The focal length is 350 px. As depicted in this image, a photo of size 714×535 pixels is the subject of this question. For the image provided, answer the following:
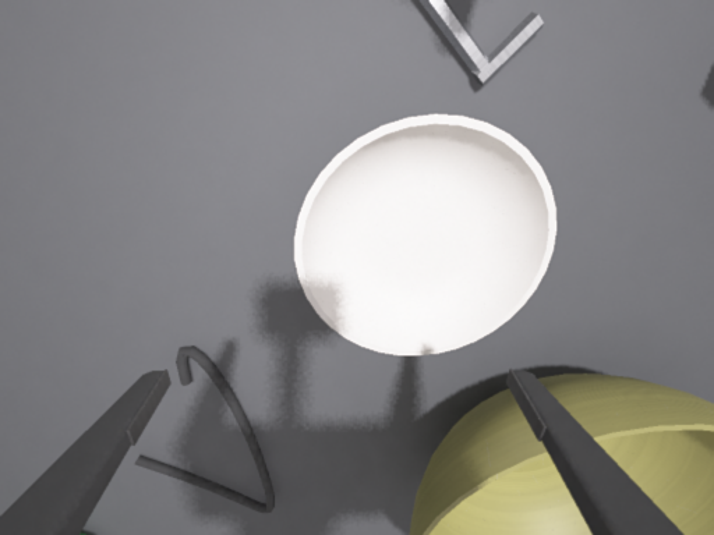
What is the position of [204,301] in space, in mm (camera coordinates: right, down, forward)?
(-81, 18, 188)

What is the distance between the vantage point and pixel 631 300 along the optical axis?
19.9 centimetres

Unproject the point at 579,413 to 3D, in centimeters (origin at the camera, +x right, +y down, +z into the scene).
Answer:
(9.4, 6.2, 15.0)

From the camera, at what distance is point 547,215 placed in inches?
5.81

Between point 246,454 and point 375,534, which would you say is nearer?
point 246,454

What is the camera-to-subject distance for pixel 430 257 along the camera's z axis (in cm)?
17.7

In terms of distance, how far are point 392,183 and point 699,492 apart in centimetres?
26.6

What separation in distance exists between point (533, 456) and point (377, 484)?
0.163 meters

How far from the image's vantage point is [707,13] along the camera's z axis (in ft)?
0.452

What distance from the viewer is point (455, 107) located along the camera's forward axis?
15.0 cm

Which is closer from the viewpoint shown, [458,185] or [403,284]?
[458,185]

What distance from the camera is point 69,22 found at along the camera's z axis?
0.131m

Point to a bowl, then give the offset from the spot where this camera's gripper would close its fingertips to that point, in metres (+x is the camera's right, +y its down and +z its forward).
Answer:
(426, 234), offset (0.037, -0.045, 0.076)

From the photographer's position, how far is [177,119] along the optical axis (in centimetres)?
14.7

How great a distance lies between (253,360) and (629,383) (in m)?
0.193

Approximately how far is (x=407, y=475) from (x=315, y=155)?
0.783 ft

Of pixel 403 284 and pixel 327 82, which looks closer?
pixel 327 82

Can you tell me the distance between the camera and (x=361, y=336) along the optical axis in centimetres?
17.4
